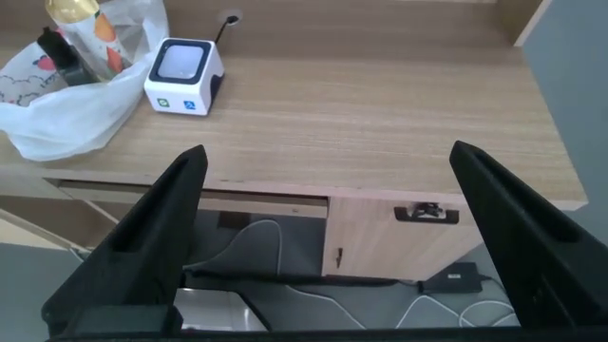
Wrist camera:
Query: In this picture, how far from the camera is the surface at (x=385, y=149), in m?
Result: 0.484 m
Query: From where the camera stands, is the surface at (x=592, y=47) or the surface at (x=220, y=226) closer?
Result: The surface at (x=220, y=226)
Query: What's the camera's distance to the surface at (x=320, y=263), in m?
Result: 1.094 m
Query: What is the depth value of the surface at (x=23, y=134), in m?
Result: 0.439 m
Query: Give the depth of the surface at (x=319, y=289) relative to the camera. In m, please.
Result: 1.092 m
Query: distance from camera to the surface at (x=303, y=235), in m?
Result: 1.148 m
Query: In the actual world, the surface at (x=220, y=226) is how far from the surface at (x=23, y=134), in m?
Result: 0.784 m
